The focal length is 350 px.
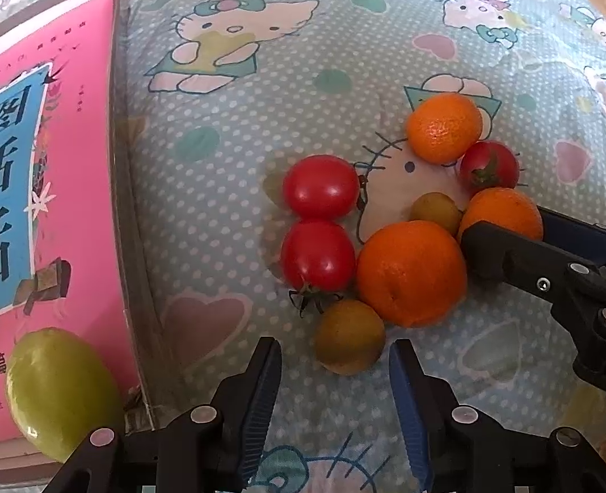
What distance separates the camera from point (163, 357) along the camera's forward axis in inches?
4.50

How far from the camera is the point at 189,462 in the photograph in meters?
0.063

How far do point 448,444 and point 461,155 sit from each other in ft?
0.445

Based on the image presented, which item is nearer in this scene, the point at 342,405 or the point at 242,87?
the point at 342,405

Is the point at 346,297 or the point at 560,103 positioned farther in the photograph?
the point at 560,103

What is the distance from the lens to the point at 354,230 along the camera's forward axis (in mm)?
149

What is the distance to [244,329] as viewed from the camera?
12.9cm

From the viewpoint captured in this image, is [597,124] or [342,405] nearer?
[342,405]

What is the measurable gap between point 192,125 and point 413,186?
111 mm

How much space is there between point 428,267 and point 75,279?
139 millimetres

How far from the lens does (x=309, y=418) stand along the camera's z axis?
0.383ft

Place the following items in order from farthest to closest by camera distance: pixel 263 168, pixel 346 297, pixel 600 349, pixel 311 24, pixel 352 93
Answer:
1. pixel 311 24
2. pixel 352 93
3. pixel 263 168
4. pixel 346 297
5. pixel 600 349

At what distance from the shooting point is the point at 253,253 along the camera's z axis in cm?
13.9

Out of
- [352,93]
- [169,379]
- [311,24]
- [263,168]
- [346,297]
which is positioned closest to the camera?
[169,379]

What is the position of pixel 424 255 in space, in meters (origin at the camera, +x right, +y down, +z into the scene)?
(0.042, 0.003, 0.116)

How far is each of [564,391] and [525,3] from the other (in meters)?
0.376

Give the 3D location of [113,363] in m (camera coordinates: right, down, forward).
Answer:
(-0.073, 0.043, 0.114)

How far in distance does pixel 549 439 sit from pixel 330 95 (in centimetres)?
17.5

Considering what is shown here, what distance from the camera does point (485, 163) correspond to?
14.3 centimetres

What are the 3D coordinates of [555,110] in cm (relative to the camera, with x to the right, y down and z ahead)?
(17.3, -9.8, 18.4)

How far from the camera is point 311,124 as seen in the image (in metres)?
0.164

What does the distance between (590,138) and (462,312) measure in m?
0.172

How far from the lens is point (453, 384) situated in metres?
0.122
